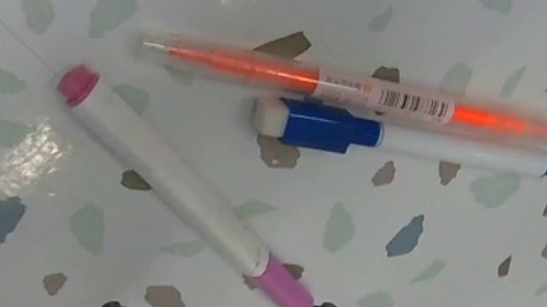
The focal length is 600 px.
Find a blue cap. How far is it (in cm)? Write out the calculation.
Location: (321, 126)
Edge pixels: (326, 151), (333, 107)
Apparent size = √((333 - 326)² + (151 - 107)²) = 45 px
Real size ≈ 1.4 cm
Depth = focal length · real size / apparent size = 600 · 1.4 / 45 = 18.7 cm
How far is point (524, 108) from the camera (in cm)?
20.7
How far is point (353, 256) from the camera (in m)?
0.23
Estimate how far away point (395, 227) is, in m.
0.23
